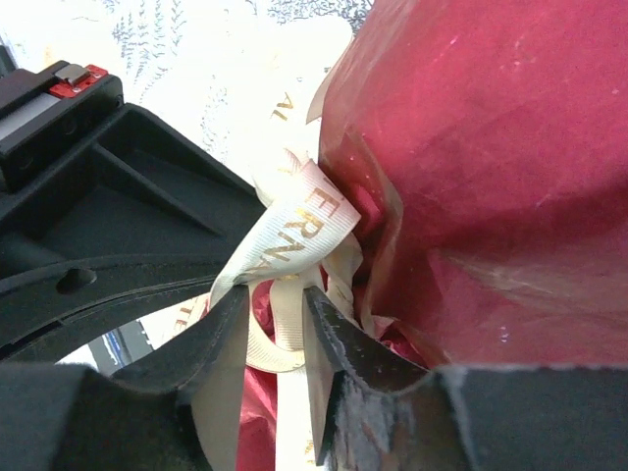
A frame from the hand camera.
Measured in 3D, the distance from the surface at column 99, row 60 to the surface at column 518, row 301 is 343 millimetres.
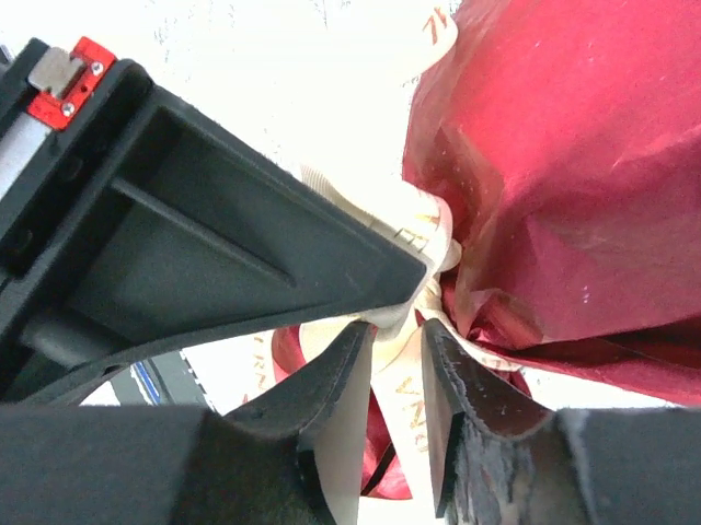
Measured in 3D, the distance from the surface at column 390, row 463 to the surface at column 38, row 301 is 133 millimetres.
